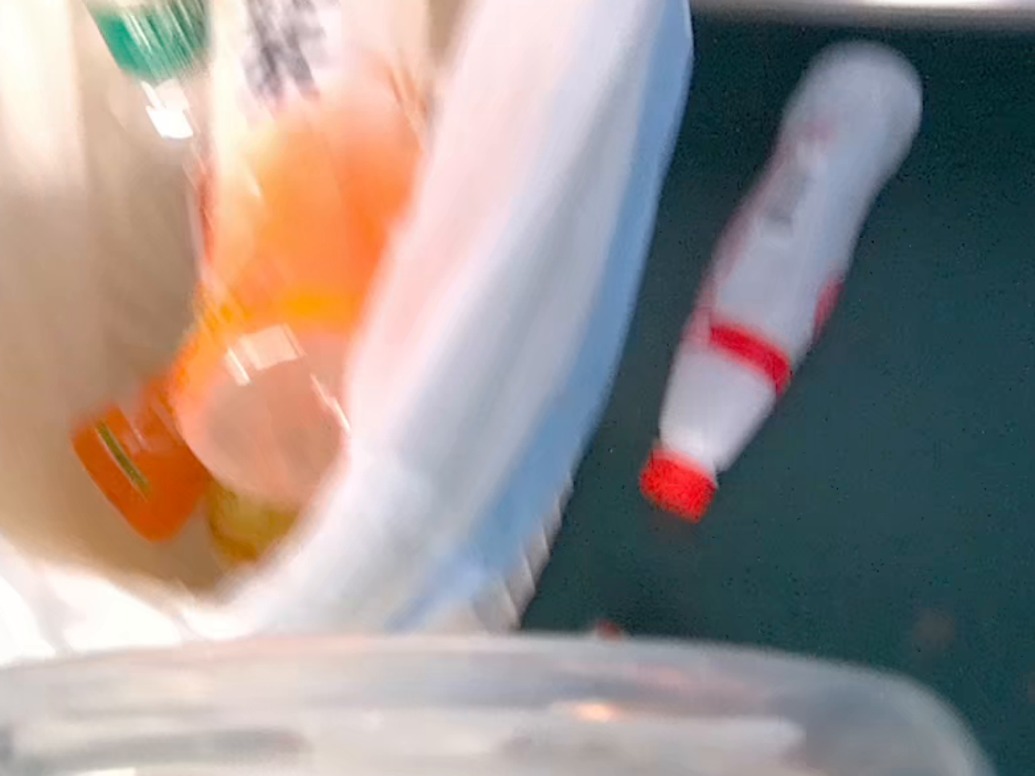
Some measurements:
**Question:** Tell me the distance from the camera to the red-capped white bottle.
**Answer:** It's roughly 38.9 cm from the lens.

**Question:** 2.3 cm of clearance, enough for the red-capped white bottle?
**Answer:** No.

